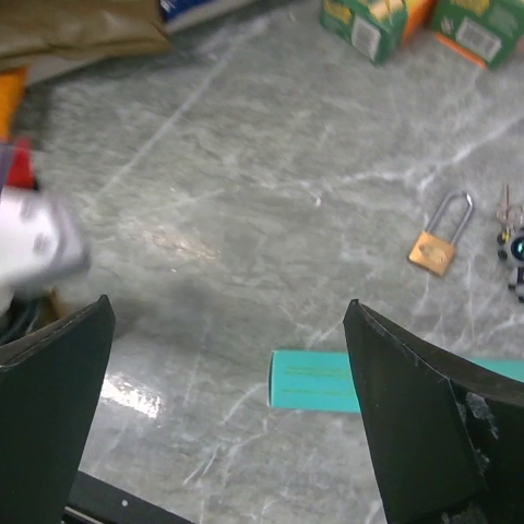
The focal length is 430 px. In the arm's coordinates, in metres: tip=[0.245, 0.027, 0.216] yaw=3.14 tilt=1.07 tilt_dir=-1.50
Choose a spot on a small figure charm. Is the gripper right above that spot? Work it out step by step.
Small figure charm: pixel (520, 250)
Where the gripper would land: (271, 329)
Gap right in the image ≈ 0.192 m
Gap up in the image ≈ 0.059 m
Image right, in the arm's axes = (cos(yaw), sin(yaw)) = (cos(3.14), sin(3.14)) = (-1.000, 0.002)
Image up, in the arm's axes = (-sin(yaw), cos(yaw)) = (-0.002, -1.000)
Move = gap right × image right + gap up × image up = 0.192 × (-1.000, 0.002) + 0.059 × (-0.002, -1.000) = (-0.192, -0.059) m
New position = tip + move = (0.245, 0.027) + (-0.192, -0.059) = (0.053, -0.032) m
Length of the move = √((-0.192)² + (-0.059)²) = 0.201 m
Lined up (within 0.02 m)? 0.201 ≥ 0.02, so no
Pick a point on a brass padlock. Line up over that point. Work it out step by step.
Brass padlock: pixel (432, 251)
Where the gripper would land: (271, 329)
Gap right in the image ≈ 0.131 m
Gap up in the image ≈ 0.061 m
Image right, in the arm's axes = (cos(yaw), sin(yaw)) = (cos(3.14), sin(3.14)) = (-1.000, 0.002)
Image up, in the arm's axes = (-sin(yaw), cos(yaw)) = (-0.002, -1.000)
Move = gap right × image right + gap up × image up = 0.131 × (-1.000, 0.002) + 0.061 × (-0.002, -1.000) = (-0.131, -0.061) m
New position = tip + move = (0.245, 0.027) + (-0.131, -0.061) = (0.114, -0.034) m
Length of the move = √((-0.131)² + (-0.061)²) = 0.145 m
Lined up before the move (within 0.02 m)? 0.145 ≥ 0.02, so no
